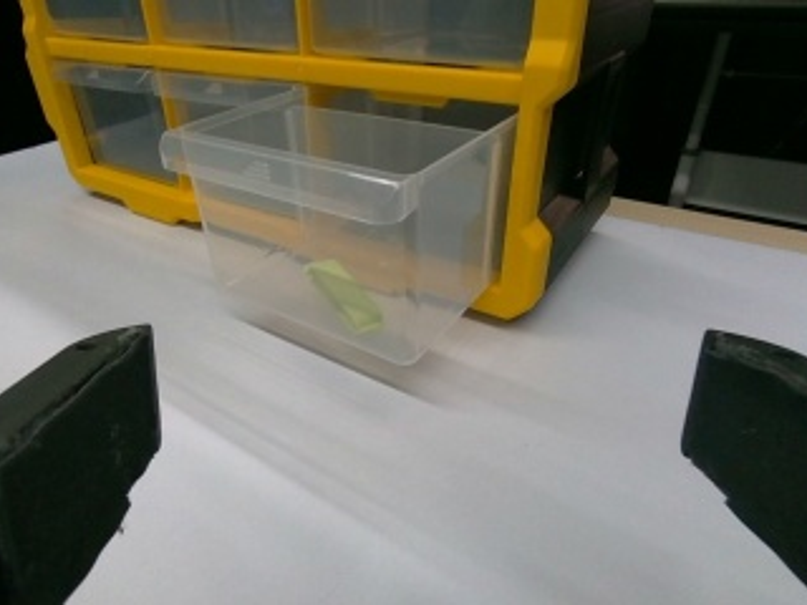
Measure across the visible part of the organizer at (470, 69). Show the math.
Physical size: about 39.7 cm
Edge pixels: (79, 180), (614, 180)
Size in the image = 614 - 79 = 535 px
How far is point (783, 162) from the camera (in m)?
1.407
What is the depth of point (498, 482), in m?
0.197
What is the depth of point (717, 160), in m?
1.483
